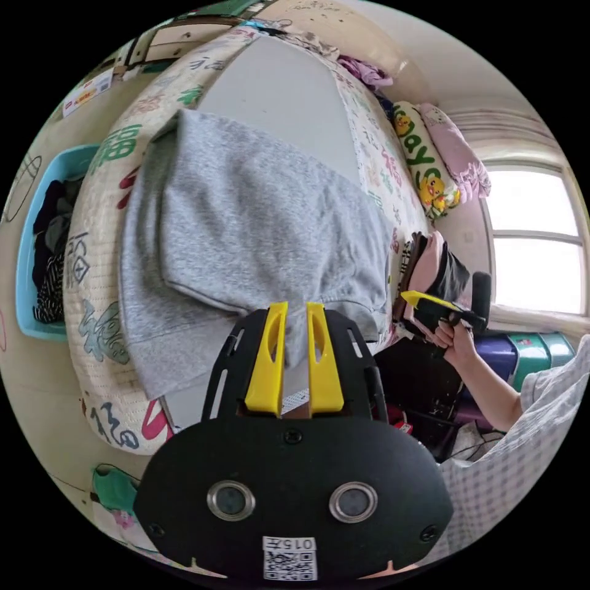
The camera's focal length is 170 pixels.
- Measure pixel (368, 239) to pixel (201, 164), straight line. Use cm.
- 35 cm.
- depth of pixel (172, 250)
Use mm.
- 155 mm.
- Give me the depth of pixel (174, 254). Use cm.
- 16 cm.
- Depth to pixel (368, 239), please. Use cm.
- 36 cm.
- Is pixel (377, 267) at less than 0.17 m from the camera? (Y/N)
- N.
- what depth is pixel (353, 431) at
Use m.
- 0.05 m.
